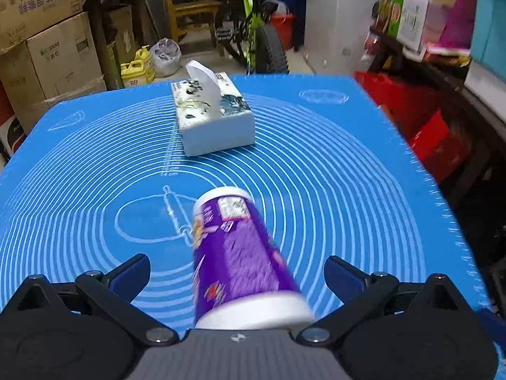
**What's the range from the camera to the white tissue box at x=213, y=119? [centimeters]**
Approximately 29.0cm.

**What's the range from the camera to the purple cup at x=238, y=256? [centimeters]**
Approximately 15.5cm.

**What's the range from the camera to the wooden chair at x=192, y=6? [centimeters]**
Approximately 145.5cm.

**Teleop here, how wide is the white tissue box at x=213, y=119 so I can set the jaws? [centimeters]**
Approximately 8.5cm.

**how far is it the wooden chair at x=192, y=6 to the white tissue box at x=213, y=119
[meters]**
Approximately 1.680m.

